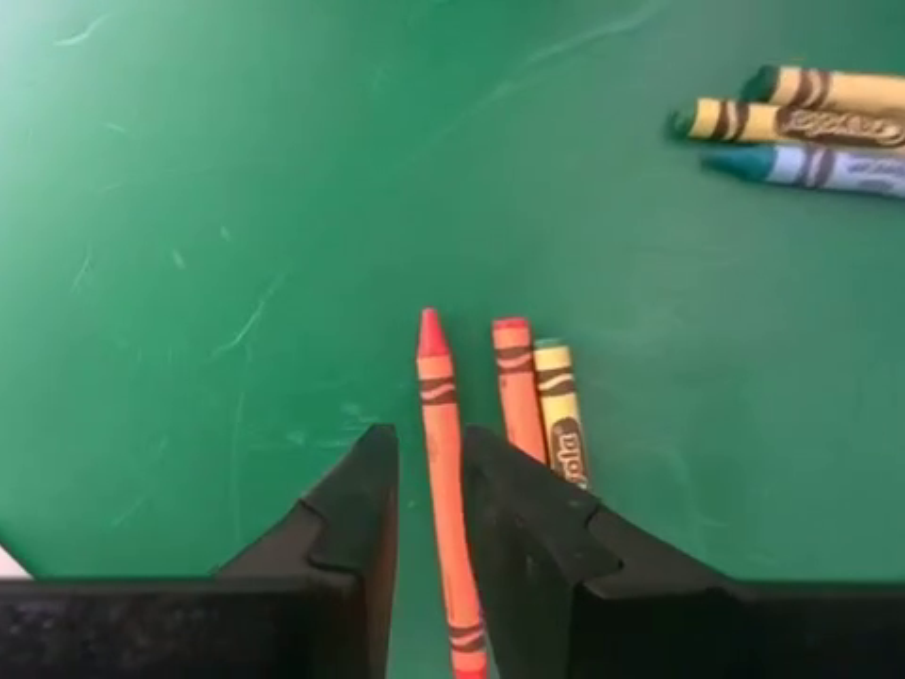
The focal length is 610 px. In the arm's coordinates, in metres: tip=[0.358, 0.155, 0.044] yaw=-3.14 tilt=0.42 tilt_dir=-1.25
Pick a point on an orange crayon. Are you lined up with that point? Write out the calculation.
Orange crayon: at (434, 361)
Going straight down, the gripper lands at: (439, 432)
Gap right in the picture ~ -0.001 m
Gap up in the picture ~ 0.017 m
Picture right, in the arm's axes = (cos(yaw), sin(yaw)) = (cos(-3.14), sin(-3.14)) = (-1.000, -0.002)
Picture up, in the arm's axes = (-sin(yaw), cos(yaw)) = (0.002, -1.000)
Move = gap right * picture right + gap up * picture up = -0.001 * (-1.000, -0.002) + 0.017 * (0.002, -1.000) = (0.001, -0.017) m
New position = tip + move = (0.358, 0.155) + (0.001, -0.017) = (0.359, 0.138) m
Length of the move = sqrt(0.001**2 + (-0.017)**2) = 0.017 m
Lined up (within 0.02 m)? 0.017 < 0.02, so yes
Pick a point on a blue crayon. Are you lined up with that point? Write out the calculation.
Blue crayon: at (798, 166)
Going straight down, the gripper lands at: (439, 432)
Gap right in the picture ~ 0.081 m
Gap up in the picture ~ 0.061 m
Picture right, in the arm's axes = (cos(yaw), sin(yaw)) = (cos(-3.14), sin(-3.14)) = (-1.000, -0.002)
Picture up, in the arm's axes = (-sin(yaw), cos(yaw)) = (0.002, -1.000)
Move = gap right * picture right + gap up * picture up = 0.081 * (-1.000, -0.002) + 0.061 * (0.002, -1.000) = (-0.081, -0.061) m
New position = tip + move = (0.358, 0.155) + (-0.081, -0.061) = (0.277, 0.094) m
Length of the move = sqrt((-0.081)**2 + (-0.061)**2) = 0.101 m
Lined up (within 0.02 m)? 0.101 >= 0.02, so no
